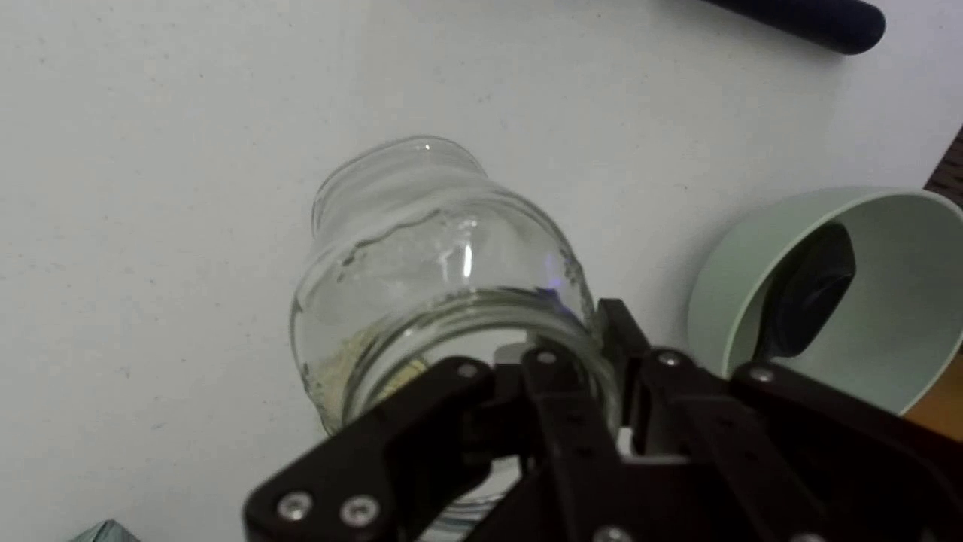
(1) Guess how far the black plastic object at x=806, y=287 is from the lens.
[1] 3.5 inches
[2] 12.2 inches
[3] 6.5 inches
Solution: [2]
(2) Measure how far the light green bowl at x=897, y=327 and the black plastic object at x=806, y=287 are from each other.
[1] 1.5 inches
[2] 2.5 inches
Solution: [2]
